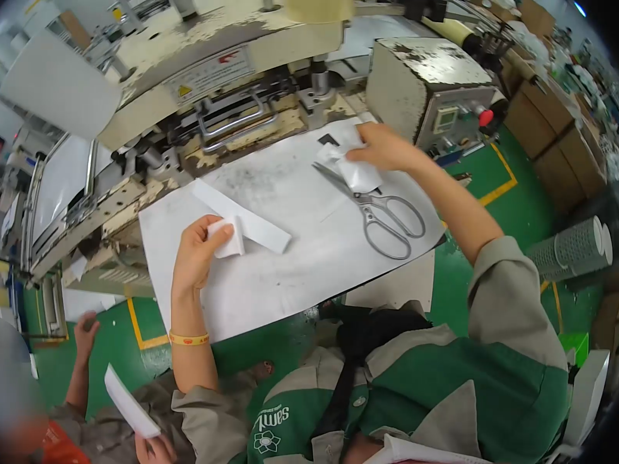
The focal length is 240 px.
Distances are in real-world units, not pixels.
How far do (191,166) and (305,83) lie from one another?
29.8cm

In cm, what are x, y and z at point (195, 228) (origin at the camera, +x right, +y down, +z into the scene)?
(-15.7, -0.5, 30.4)

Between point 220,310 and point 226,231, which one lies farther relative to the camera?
point 220,310

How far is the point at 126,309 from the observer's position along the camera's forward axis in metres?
1.296

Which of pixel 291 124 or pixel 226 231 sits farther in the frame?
pixel 291 124

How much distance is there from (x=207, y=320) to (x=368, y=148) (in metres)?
0.371

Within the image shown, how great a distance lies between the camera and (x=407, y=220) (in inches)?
14.58

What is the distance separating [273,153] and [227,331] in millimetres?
324

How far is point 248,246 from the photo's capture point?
370 mm

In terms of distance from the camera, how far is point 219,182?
412 mm

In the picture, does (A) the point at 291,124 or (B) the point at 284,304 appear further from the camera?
(A) the point at 291,124

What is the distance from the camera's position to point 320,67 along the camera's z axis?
367mm

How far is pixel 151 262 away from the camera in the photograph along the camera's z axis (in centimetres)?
37.4

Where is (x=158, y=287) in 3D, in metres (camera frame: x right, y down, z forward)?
(-0.276, 0.102, 0.366)

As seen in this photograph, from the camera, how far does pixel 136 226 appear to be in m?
0.451

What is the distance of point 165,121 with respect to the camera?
0.989ft

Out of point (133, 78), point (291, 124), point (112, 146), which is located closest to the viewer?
point (133, 78)

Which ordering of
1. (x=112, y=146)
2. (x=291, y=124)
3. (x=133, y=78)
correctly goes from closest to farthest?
1. (x=133, y=78)
2. (x=112, y=146)
3. (x=291, y=124)

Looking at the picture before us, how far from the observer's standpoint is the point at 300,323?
1244mm

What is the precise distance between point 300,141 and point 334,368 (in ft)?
1.275

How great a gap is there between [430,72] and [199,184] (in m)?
0.385

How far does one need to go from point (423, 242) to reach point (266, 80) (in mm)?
386

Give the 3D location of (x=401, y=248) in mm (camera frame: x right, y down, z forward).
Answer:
(146, 26, 361)
